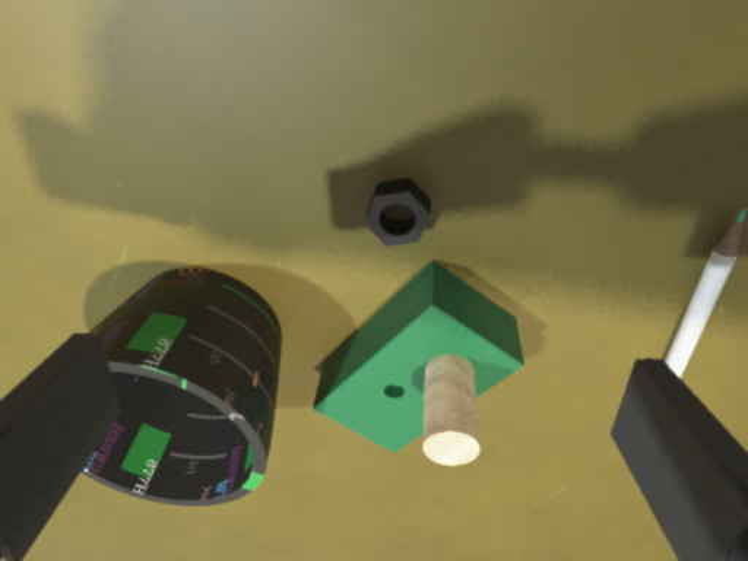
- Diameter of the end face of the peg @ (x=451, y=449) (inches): 0.7
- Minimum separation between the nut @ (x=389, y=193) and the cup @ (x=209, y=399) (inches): 2.3
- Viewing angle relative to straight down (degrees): 38
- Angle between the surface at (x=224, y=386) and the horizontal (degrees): 85
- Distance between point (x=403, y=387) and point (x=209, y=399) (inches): 2.8
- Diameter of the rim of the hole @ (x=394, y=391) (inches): 0.3
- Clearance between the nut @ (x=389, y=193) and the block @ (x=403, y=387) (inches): 0.6
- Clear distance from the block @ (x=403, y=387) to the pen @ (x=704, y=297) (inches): 2.4
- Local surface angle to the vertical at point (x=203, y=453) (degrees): 8
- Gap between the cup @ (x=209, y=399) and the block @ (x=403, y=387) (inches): 0.6
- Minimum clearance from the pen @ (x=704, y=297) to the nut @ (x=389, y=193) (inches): 3.8
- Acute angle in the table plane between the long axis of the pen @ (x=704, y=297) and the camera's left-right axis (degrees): 87
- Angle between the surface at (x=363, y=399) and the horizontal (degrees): 0
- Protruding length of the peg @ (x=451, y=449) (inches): 1.3
